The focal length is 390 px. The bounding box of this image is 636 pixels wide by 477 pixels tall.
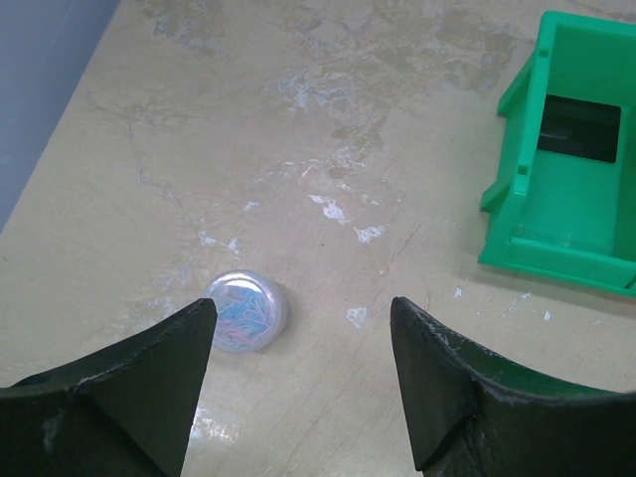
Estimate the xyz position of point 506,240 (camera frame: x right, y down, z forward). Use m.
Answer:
(0.130, -0.001, 0.273)

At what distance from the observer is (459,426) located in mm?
77

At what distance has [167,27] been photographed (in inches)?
15.44

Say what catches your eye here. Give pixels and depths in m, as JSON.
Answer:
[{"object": "green bin", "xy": [556, 219], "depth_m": 0.319}, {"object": "desk", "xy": [327, 119], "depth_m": 0.356}]

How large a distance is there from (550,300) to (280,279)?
220 mm

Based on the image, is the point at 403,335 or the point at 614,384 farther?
the point at 614,384

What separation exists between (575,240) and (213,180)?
12.42 inches

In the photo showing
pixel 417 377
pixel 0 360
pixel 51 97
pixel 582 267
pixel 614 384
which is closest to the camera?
pixel 417 377

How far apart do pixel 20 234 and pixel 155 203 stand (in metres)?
0.134

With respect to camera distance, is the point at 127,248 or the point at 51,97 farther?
the point at 51,97

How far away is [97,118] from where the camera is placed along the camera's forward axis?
37.6 cm

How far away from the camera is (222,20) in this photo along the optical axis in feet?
1.275

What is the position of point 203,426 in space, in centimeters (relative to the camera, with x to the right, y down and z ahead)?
(-9.7, 15.0, 31.1)

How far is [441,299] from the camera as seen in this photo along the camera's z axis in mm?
315

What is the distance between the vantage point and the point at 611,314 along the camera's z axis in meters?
0.302

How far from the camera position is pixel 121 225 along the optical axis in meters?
0.351

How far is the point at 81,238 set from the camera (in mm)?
352

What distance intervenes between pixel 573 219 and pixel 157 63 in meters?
0.413
